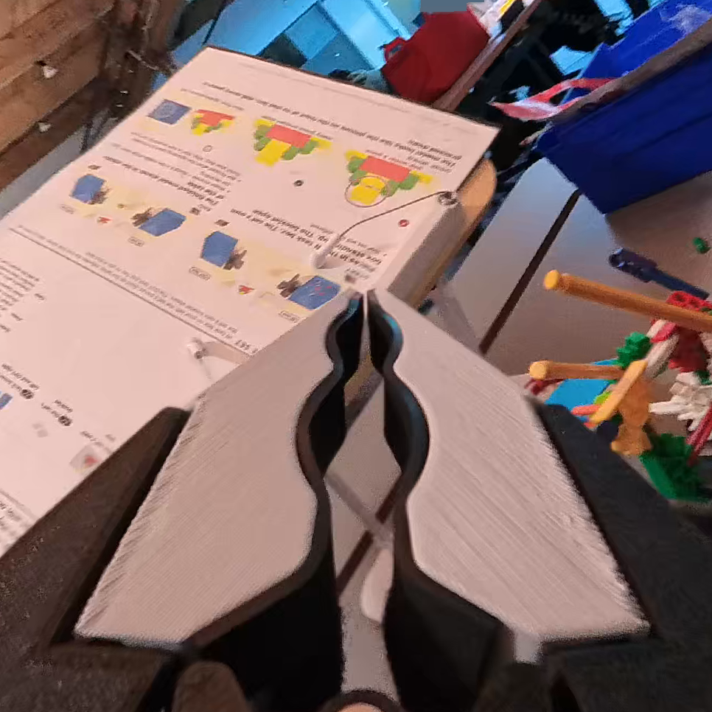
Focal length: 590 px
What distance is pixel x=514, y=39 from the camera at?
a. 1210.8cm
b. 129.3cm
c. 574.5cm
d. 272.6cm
d. 272.6cm
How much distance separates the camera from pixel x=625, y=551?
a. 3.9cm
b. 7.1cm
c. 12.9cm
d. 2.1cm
b. 7.1cm
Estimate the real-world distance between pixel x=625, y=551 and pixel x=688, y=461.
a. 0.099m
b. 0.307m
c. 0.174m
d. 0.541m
c. 0.174m
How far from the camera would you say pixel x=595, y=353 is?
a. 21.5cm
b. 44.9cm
b. 44.9cm
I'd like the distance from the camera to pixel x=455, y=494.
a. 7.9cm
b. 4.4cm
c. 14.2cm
a. 7.9cm
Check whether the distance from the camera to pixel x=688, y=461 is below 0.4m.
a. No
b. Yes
b. Yes
